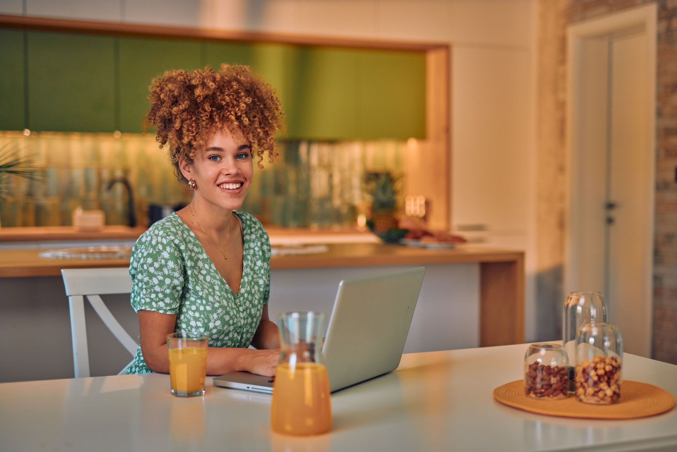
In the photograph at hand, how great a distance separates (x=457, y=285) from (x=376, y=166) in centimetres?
204

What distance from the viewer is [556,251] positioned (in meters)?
4.87

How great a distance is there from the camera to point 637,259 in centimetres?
439

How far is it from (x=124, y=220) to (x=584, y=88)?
3224 millimetres

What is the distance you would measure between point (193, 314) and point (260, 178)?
3.42m

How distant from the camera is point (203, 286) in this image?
1.56 metres

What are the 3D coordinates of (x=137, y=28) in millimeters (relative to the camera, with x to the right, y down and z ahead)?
(-1238, -1215, 4223)

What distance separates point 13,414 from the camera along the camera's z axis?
1.11 meters

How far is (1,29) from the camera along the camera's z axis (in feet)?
13.3

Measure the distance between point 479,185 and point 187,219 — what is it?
3.55 meters

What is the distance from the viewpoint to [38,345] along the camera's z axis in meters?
2.63

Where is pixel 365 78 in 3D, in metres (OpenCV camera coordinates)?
(0.19, -1.04, 4.82)

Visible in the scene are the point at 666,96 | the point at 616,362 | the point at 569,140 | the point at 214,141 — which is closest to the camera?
the point at 616,362

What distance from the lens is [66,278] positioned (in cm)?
181

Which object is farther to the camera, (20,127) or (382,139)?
(382,139)

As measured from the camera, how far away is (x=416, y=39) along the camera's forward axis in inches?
187

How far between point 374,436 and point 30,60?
3844mm

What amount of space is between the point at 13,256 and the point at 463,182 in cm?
307

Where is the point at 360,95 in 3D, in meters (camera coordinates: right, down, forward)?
(0.16, -0.92, 4.81)

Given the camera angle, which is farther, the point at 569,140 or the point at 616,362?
the point at 569,140

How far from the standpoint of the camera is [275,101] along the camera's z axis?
174 cm

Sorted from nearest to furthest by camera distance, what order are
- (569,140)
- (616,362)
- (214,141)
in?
(616,362)
(214,141)
(569,140)
